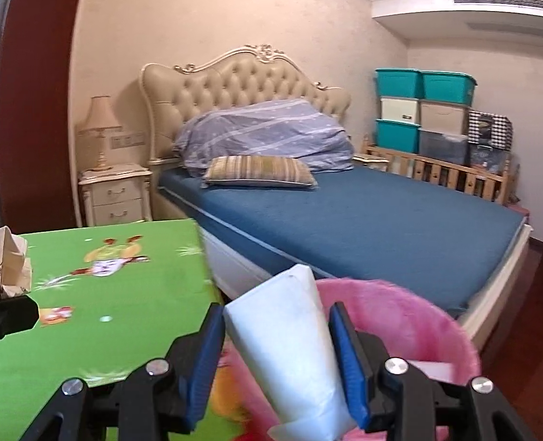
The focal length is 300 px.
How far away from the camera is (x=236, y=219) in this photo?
1.150m

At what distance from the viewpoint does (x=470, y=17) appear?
2.097m

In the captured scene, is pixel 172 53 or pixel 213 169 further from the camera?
pixel 172 53

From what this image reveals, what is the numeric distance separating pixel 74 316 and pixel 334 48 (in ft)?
10.809

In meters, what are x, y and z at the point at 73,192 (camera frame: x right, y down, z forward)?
(-0.649, -0.103, 0.817)

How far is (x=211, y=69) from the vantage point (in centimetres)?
202.2

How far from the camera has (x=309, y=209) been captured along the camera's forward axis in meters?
1.136

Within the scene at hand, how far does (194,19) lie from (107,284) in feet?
7.590

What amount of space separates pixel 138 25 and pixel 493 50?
3.855 metres

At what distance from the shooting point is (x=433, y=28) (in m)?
2.761

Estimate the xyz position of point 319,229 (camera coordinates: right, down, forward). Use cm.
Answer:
(15.2, 2.8, 93.7)

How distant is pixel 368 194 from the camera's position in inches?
57.87

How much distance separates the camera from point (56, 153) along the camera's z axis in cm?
73.5

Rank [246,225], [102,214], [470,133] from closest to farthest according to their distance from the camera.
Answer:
1. [246,225]
2. [102,214]
3. [470,133]

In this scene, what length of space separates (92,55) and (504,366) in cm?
309.3

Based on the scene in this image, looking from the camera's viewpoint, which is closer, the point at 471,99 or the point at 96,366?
the point at 96,366

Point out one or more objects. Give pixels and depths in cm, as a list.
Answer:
- bin (424, 335): 29.0 cm
- white pack (298, 354): 8.9 cm

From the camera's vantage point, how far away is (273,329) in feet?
0.323
